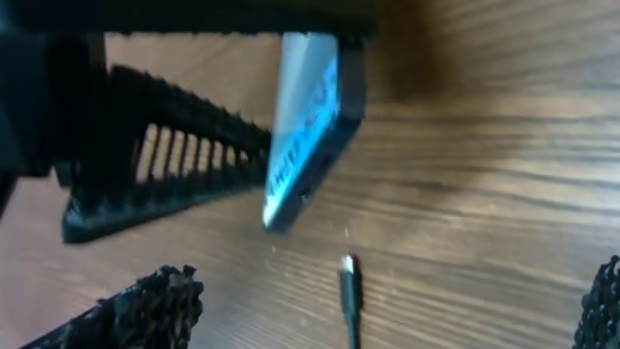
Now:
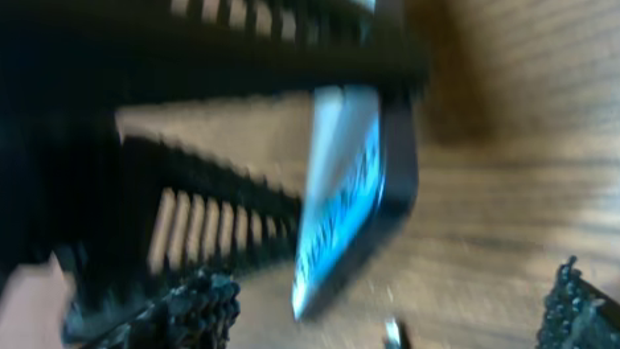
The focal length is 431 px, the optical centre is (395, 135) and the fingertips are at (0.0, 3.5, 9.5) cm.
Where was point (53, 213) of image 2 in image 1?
[52, 129]
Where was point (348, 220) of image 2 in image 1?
[310, 138]
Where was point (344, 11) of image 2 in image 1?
out of view
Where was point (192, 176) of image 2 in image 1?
[175, 107]
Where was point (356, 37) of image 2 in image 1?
out of view
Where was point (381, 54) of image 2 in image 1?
[341, 7]
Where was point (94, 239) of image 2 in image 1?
[86, 157]
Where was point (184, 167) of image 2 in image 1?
[168, 99]
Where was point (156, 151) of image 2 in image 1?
[143, 83]
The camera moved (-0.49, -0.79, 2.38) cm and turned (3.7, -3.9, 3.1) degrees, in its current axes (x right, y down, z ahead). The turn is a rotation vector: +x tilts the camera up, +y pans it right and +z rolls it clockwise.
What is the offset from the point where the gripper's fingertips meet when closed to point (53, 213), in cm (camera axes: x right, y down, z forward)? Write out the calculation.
In image 1: (52, 129)
Lens distortion: small
Without the rotation = (52, 129) rotated by (-3.7, 3.9, -3.1) degrees = (98, 173)
Disparity in x = 98 - 53 = 45 px
Pixels from centre = 98 - 395 = -297 px
Depth = (focal length · move right - pixels from centre · move ahead) / disparity = (431 · (-0.49) - (-297) · 2.38) / 45 = (-211.19 - (-706.86)) / 45 = 495.67 / 45 = 11.0 cm
Right of the camera ≈ -8.9 cm
Down from the camera ≈ 2.0 cm
Offset = (right, down, depth) - fingertips = (-8.9, 2.0, 11.0) - (0.0, 3.5, 9.5) = (-8.9, -1.5, 1.5) cm
Between the fingers? no
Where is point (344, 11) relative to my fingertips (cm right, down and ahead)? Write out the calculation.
In image 1: out of view, so can't triangulate
Estimated depth ≈ 8.3 cm
Right of the camera = (x - centre x) · depth / focal length = (344 - 395) · 8.3 / 431 = -1.0 cm
Down from the camera = (y - centre y) · depth / focal length = (11 - 135) · 8.3 / 431 = -2.4 cm
Offset = (right, down, depth) - fingertips = (-1.0, -2.4, 8.3) - (0.0, 3.5, 9.5) = (-1.0, -5.9, -1.2) cm
Between the fingers? no
